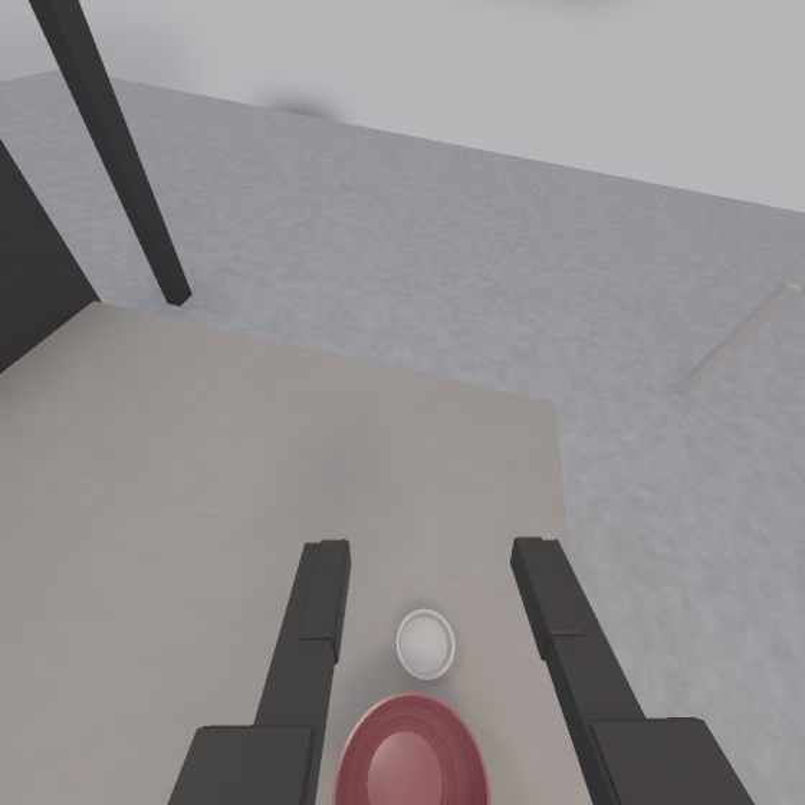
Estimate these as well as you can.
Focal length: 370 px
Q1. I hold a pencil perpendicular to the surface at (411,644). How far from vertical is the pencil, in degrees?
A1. 0

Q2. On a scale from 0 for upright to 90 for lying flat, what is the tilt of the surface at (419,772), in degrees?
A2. 90

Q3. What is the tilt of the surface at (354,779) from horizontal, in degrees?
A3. 50

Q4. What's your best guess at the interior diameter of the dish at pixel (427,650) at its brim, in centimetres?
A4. 5.2

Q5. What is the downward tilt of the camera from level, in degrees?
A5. 50

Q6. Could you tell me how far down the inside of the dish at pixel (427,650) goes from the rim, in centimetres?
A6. 1.2

